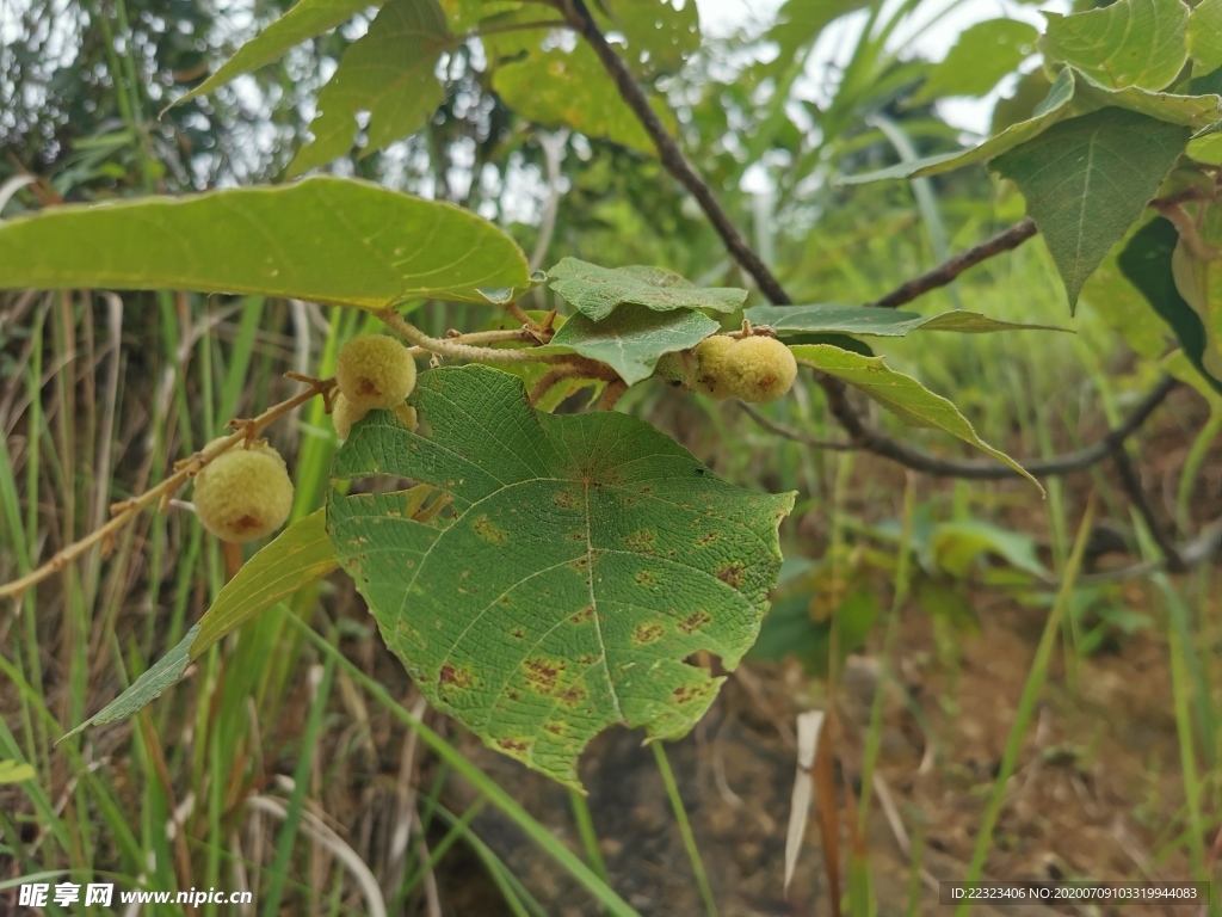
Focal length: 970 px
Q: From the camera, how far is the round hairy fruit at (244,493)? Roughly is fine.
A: 12 cm
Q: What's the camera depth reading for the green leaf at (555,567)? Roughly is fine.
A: 12 cm
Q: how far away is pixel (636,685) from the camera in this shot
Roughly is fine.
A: 11 cm
